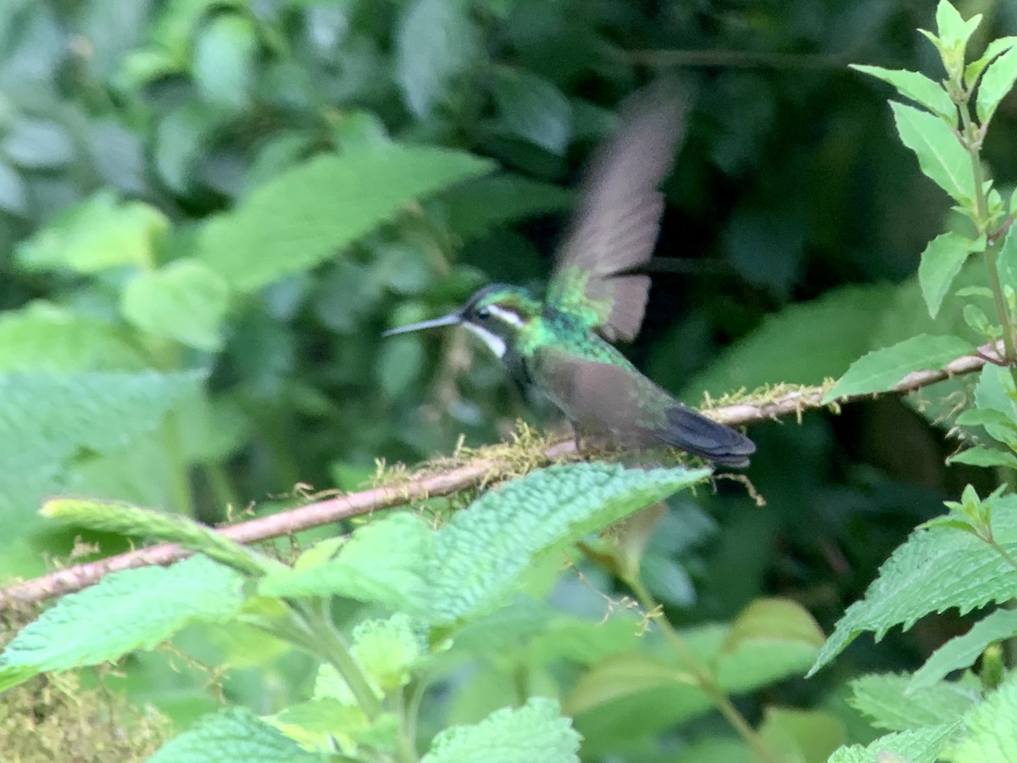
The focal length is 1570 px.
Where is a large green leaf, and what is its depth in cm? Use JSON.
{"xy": [325, 209], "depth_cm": 46.7}
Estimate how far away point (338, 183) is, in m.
0.47
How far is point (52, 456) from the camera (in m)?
0.36
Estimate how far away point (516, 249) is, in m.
0.52
